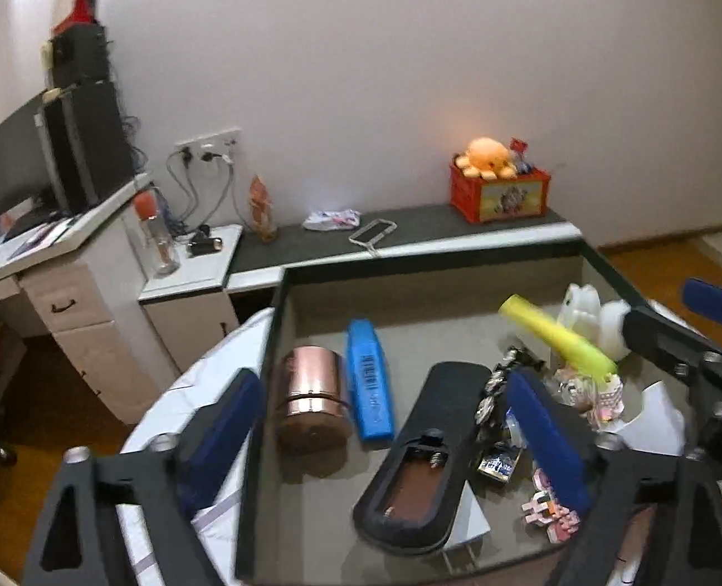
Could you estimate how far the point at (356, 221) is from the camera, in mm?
I'd estimate 1137 millimeters.

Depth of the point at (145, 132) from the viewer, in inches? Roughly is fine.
The point at (145, 132) sits about 37 inches away.

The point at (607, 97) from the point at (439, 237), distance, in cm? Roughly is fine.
The distance is about 108 centimeters.

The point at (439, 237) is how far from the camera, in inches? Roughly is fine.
I'd say 41 inches.

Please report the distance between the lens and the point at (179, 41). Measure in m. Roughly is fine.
0.77 meters.

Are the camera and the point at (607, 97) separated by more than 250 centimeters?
No

